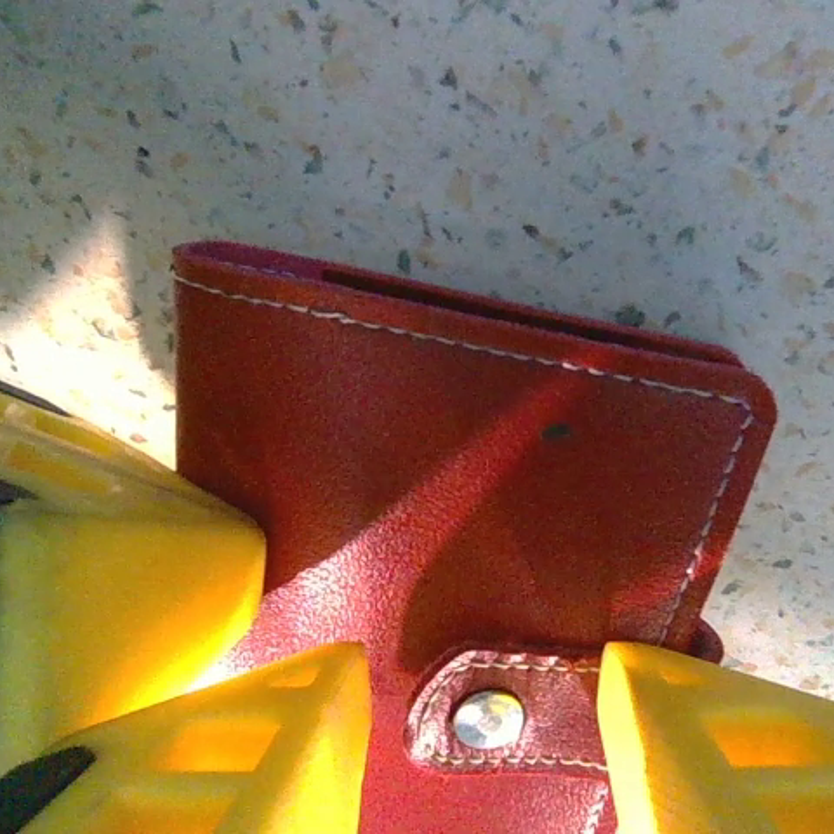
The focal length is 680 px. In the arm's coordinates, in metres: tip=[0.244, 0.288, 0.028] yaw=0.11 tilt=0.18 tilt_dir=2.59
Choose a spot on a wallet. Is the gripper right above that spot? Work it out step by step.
Wallet: pixel (494, 487)
Spot straight below the gripper: (485, 676)
Offset right in the picture ≈ 0.001 m
Offset up in the picture ≈ 0.028 m
Picture right, in the arm's axes = (cos(yaw), sin(yaw)) = (cos(0.11), sin(0.11)) = (0.994, 0.110)
Picture up, in the arm's axes = (-sin(yaw), cos(yaw)) = (-0.110, 0.994)
Move = offset right × picture right + offset up × picture up = 0.001 × (0.994, 0.110) + 0.028 × (-0.110, 0.994) = (-0.002, 0.028) m
Target = tip + move = (0.244, 0.288) + (-0.002, 0.028) = (0.242, 0.316) m
Distance to move = √((-0.002)² + 0.028²) = 0.028 m
Lined up (within 0.02 m)? 0.028 ≥ 0.02, so no
